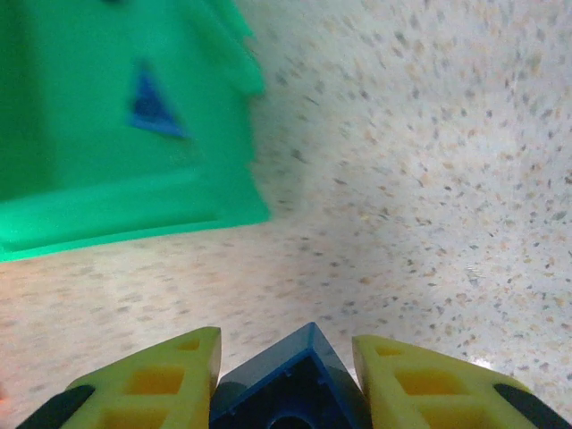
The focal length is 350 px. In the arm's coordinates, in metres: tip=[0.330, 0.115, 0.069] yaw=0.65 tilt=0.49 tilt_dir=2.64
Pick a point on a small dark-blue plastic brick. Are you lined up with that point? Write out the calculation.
Small dark-blue plastic brick: pixel (287, 389)
Spot straight below the gripper: (292, 348)
Gap right in the image ≈ 0.002 m
Gap up in the image ≈ -0.003 m
Image right, in the arm's axes = (cos(yaw), sin(yaw)) = (cos(0.65), sin(0.65)) = (0.796, 0.605)
Image up, in the arm's axes = (-sin(yaw), cos(yaw)) = (-0.605, 0.796)
Move = gap right × image right + gap up × image up = 0.002 × (0.796, 0.605) + (-0.003) × (-0.605, 0.796) = (0.003, -0.001) m
Goal = tip + move = (0.330, 0.115) + (0.003, -0.001) = (0.333, 0.114) m
Length of the move = √(0.003² + (-0.001)²) = 0.003 m
Lined up (within 0.02 m)? 0.003 < 0.02, so yes
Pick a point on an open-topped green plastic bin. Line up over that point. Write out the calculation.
Open-topped green plastic bin: pixel (116, 201)
Spot straight below the gripper: (292, 348)
Gap right in the image ≈ -0.061 m
Gap up in the image ≈ 0.041 m
Image right, in the arm's axes = (cos(yaw), sin(yaw)) = (cos(0.65), sin(0.65)) = (0.796, 0.605)
Image up, in the arm's axes = (-sin(yaw), cos(yaw)) = (-0.605, 0.796)
Move = gap right × image right + gap up × image up = -0.061 × (0.796, 0.605) + 0.041 × (-0.605, 0.796) = (-0.073, -0.004) m
Goal = tip + move = (0.330, 0.115) + (-0.073, -0.004) = (0.257, 0.111) m
Length of the move = √((-0.073)² + (-0.004)²) = 0.073 m
Lined up already (within 0.02 m)? 0.073 ≥ 0.02, so no
